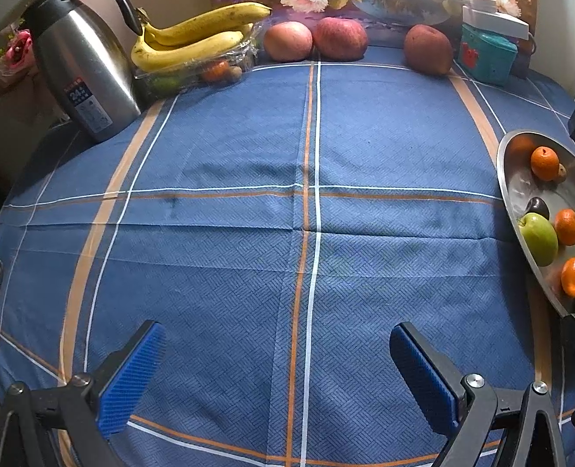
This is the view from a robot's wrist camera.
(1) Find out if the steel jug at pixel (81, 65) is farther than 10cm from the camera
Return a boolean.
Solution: True
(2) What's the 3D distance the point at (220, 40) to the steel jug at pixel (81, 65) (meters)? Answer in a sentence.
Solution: The Euclidean distance from the point at (220, 40) to the steel jug at pixel (81, 65) measures 0.194m.
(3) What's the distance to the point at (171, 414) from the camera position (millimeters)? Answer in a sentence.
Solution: The z-distance from the camera to the point at (171, 414) is 151mm.
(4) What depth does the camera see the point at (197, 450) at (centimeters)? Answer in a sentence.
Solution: The point at (197, 450) appears at a camera distance of 13.7cm.
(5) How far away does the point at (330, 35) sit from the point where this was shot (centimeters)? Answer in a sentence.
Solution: The point at (330, 35) has a depth from the camera of 29.9cm.
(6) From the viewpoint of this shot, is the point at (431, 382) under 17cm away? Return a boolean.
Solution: True
